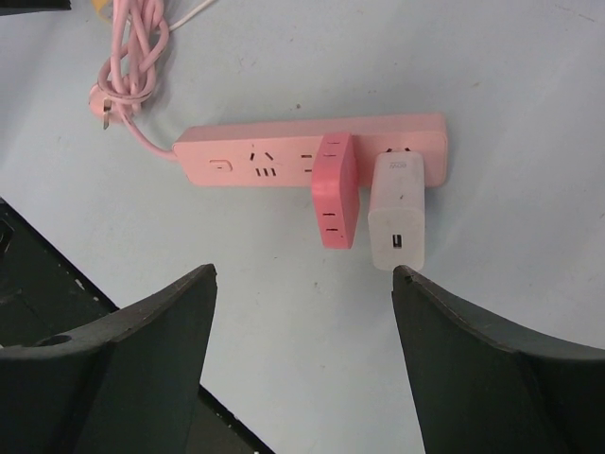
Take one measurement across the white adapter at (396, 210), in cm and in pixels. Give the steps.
Real size ≈ 3.0 cm
Endpoints: (369, 211), (423, 210)
Apparent size = sqrt((423 - 369)^2 + (211 - 210)^2) = 54 px
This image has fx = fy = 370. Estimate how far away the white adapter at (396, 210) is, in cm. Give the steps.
Depth = focal length * real size / apparent size = 370 * 3.0 / 54 = 20.6 cm
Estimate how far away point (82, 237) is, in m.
0.37
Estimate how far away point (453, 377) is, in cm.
8.7
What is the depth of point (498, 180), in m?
0.26
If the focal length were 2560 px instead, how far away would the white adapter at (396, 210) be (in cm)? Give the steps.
Depth = focal length * real size / apparent size = 2560 * 3.0 / 54 = 142.2 cm
